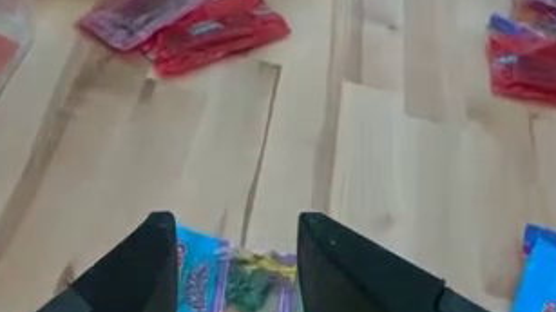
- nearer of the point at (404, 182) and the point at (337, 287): The point at (337, 287).
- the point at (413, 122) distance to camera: 410 mm.
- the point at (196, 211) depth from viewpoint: 328 mm.
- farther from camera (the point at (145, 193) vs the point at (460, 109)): The point at (460, 109).
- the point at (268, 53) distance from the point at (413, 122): 110 mm.
